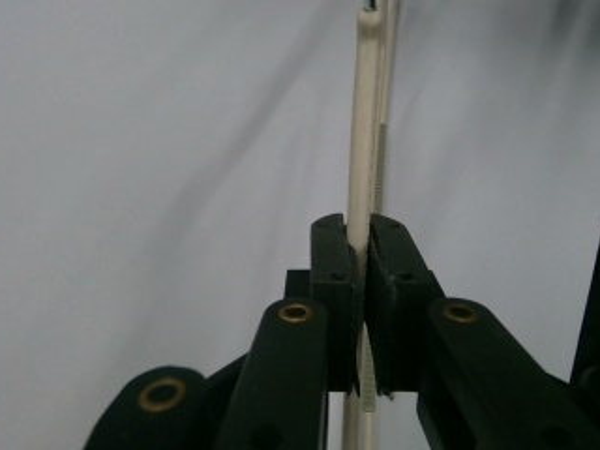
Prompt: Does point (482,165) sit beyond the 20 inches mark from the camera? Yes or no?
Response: No

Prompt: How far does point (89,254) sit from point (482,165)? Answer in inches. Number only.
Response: 8.5

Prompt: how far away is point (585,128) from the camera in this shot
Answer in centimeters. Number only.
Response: 23.1

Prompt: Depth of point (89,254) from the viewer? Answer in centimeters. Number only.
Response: 21.2

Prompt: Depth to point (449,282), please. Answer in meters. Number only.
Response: 0.196

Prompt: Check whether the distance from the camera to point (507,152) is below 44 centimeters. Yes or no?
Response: Yes

